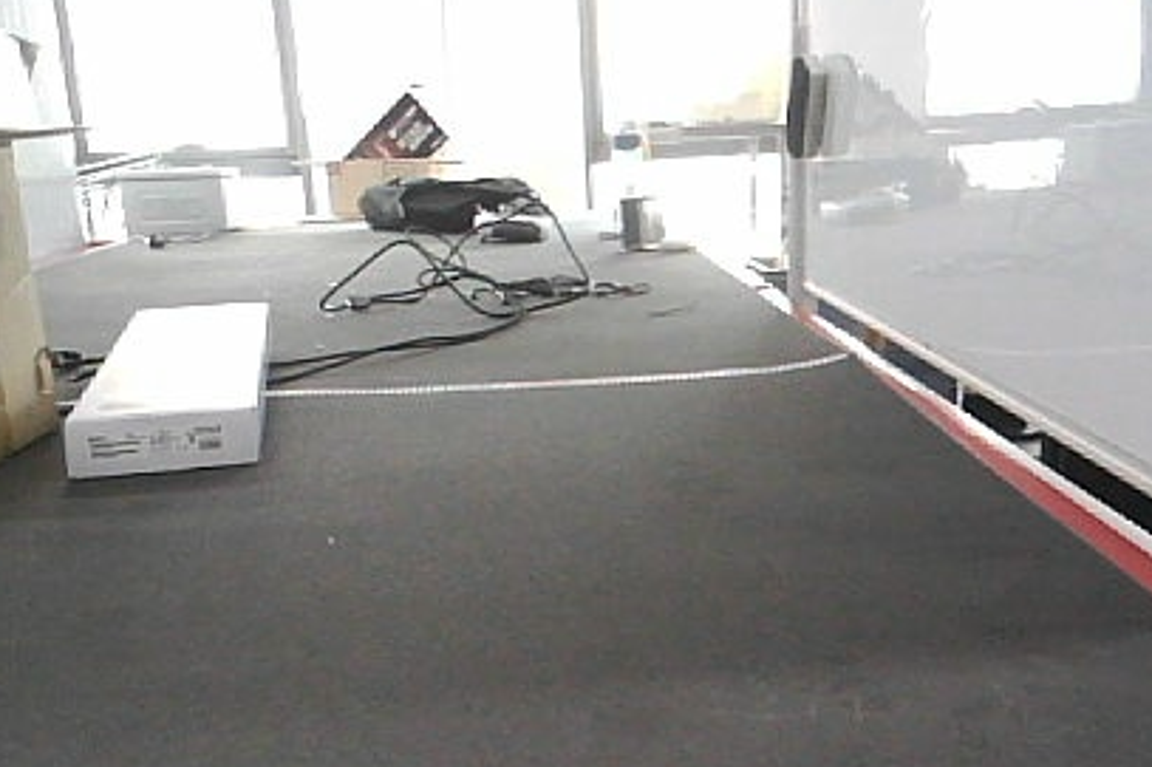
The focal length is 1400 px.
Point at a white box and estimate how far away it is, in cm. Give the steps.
Pixel: (176, 397)
Edges: (83, 396), (264, 382)
Size in the image = sqrt((264 - 83)^2 + (396 - 382)^2) = 182 px
Actual size ≈ 13.9 cm
Depth = focal length * actual size / size in the image = 1400 * 13.9 / 182 = 106.9 cm
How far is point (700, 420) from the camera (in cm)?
117.4
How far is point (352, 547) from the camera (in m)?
0.88
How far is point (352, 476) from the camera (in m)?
1.04
